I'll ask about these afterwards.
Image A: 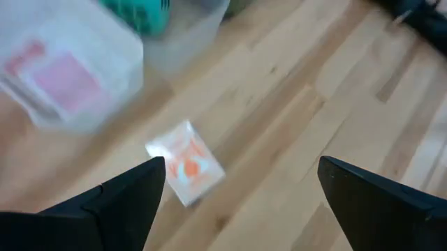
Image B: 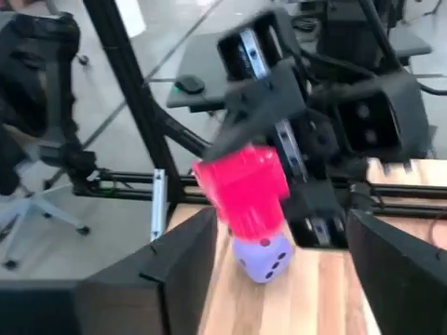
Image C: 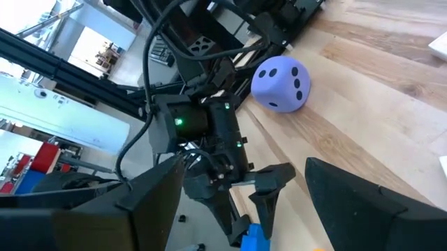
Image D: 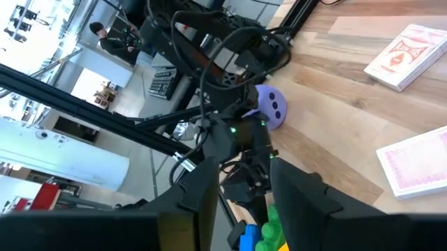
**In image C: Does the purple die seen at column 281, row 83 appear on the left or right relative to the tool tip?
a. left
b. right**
b

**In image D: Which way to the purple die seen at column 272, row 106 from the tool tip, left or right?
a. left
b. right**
b

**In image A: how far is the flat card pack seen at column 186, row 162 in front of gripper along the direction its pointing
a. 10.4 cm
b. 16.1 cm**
b

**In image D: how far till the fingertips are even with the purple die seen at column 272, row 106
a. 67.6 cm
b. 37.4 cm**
b

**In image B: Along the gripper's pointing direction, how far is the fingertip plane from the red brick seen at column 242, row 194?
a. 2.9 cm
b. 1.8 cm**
a

